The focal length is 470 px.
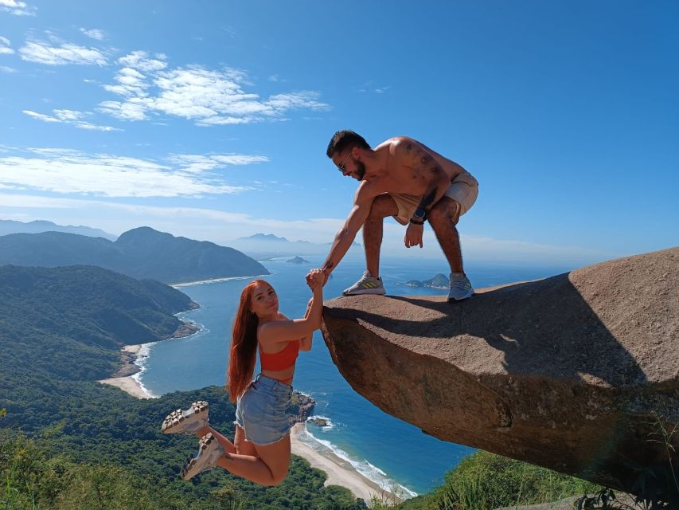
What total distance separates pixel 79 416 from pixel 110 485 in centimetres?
3705

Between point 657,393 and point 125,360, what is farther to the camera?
point 125,360

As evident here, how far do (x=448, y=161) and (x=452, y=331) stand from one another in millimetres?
1701

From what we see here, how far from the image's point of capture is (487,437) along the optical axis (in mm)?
3826

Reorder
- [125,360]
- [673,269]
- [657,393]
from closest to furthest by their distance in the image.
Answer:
1. [657,393]
2. [673,269]
3. [125,360]

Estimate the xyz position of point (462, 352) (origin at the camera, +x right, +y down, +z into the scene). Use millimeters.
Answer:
(974, 775, 3725)

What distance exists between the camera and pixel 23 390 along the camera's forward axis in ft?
177

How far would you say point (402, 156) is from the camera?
446 centimetres

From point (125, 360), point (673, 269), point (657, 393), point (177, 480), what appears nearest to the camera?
point (657, 393)

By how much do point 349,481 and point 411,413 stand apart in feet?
114

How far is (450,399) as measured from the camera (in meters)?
3.78

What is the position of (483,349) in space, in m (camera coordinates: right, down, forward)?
(1.13, 0.74, 3.68)

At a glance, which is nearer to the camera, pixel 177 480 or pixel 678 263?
pixel 678 263

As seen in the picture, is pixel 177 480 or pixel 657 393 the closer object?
pixel 657 393

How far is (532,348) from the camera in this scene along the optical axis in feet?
11.5

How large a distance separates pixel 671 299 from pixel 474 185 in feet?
6.36

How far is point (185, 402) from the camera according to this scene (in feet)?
146

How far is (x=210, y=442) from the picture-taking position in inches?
136

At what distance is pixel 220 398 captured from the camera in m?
46.9

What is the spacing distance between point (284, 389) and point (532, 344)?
6.42ft

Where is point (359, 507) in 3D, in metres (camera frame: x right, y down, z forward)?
(1.23, 15.62, 29.05)

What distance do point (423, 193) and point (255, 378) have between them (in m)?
2.30

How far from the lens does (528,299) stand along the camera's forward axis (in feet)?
13.1
